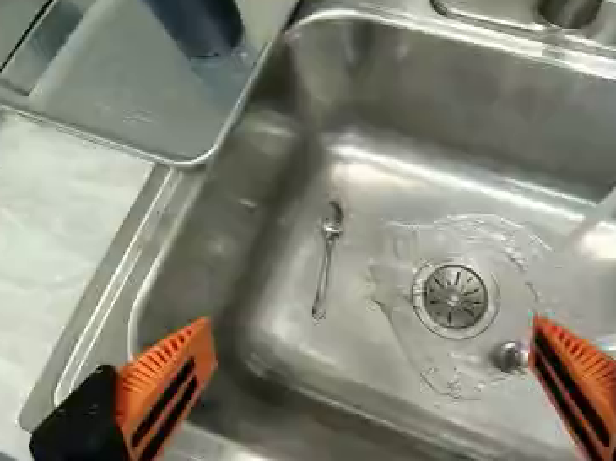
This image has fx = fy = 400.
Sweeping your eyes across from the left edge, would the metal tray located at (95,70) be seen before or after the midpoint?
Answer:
before
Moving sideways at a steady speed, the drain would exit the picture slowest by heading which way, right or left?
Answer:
left
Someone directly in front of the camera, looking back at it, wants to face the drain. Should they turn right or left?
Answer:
left
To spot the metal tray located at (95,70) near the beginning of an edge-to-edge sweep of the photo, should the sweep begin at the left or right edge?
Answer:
left
